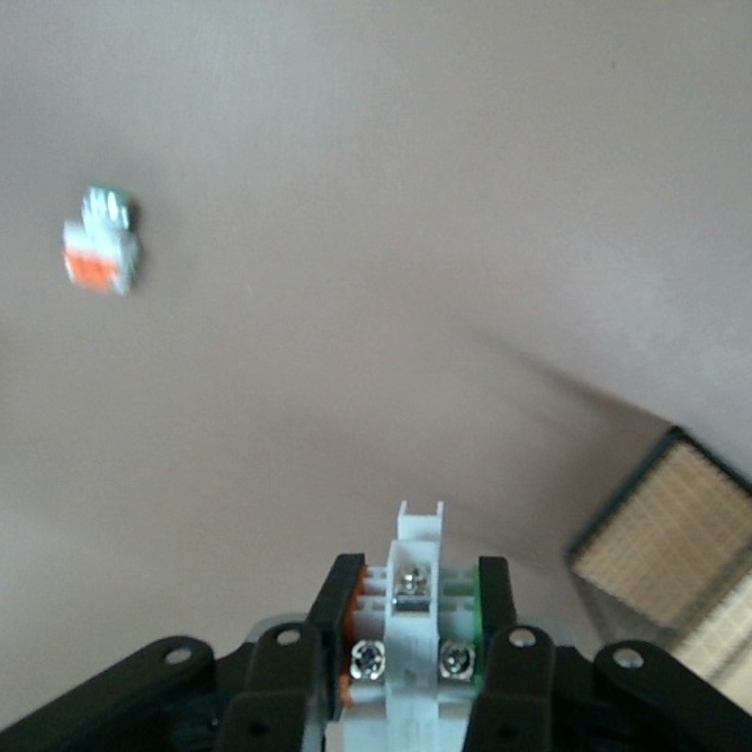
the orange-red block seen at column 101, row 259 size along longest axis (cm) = 7.1
